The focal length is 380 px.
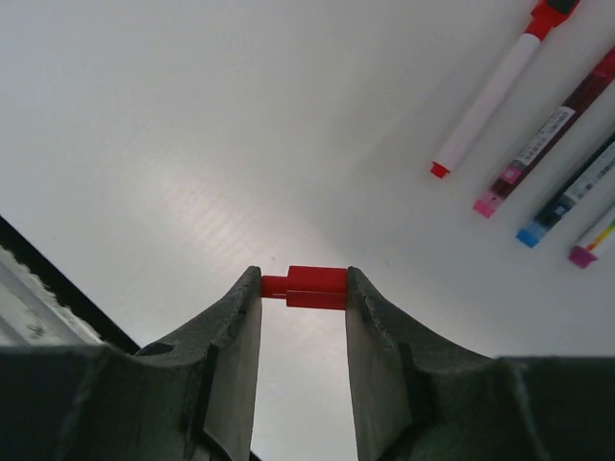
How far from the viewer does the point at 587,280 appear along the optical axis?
182 mm

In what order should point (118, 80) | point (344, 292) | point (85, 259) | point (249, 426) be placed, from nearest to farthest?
point (249, 426) < point (344, 292) < point (118, 80) < point (85, 259)

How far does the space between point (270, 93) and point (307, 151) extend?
34 millimetres

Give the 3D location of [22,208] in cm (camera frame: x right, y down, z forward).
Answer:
(-17.1, -1.3, 22.0)

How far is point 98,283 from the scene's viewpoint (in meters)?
0.222

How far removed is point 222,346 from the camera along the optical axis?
75 mm

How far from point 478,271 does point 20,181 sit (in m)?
0.260

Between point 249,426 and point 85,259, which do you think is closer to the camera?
point 249,426

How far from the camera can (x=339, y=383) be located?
21.1 centimetres

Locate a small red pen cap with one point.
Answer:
(315, 287)

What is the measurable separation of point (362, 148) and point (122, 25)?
0.140 m

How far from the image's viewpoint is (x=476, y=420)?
4.4 cm

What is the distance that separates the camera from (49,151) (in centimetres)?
21.1

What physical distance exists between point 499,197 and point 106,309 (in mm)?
226

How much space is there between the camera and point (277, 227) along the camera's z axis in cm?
20.0

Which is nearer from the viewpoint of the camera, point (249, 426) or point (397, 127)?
point (249, 426)

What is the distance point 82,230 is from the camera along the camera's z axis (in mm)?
217

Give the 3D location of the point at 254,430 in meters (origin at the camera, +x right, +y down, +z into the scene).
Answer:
(-0.034, 0.121, 0.225)
